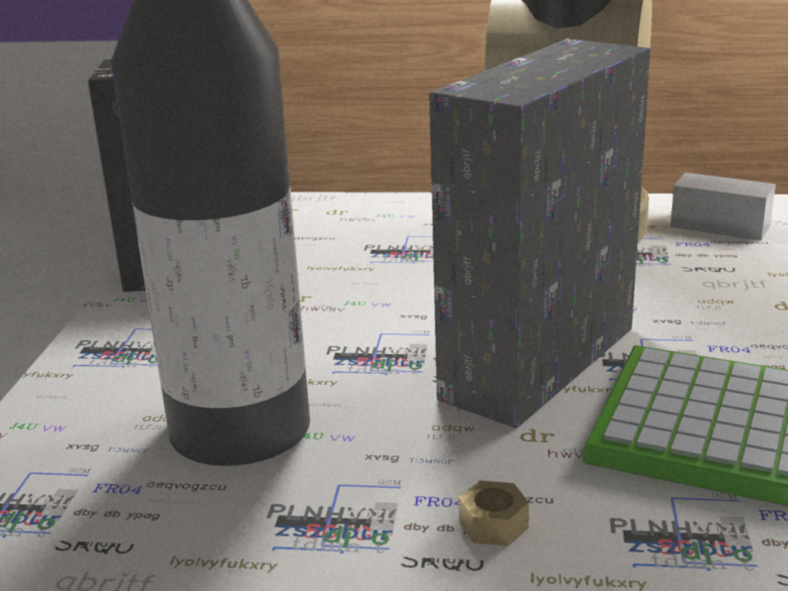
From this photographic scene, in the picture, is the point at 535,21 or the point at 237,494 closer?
the point at 237,494

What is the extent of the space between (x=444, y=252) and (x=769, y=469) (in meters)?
0.218

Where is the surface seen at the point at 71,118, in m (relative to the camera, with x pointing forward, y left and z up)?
(4.140, 1.264, 0.696)

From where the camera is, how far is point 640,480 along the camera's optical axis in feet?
1.941

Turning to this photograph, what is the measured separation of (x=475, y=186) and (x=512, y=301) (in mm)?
70

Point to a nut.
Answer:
(493, 512)

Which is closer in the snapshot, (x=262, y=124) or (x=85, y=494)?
(x=262, y=124)

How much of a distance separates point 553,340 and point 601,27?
0.921 ft

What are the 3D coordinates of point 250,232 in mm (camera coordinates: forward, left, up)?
(564, 77, 34)

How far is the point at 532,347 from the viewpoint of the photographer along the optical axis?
0.634 meters

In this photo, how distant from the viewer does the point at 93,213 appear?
3.167 m

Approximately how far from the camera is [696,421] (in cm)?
61.3

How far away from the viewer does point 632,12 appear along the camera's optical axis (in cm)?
79.8

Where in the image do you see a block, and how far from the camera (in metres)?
(722,205), 0.894 metres

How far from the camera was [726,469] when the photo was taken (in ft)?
1.886

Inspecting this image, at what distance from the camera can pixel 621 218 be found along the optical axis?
0.693 m

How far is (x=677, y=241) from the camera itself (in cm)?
89.6

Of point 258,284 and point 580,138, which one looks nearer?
point 258,284

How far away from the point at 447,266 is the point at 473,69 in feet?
2.318
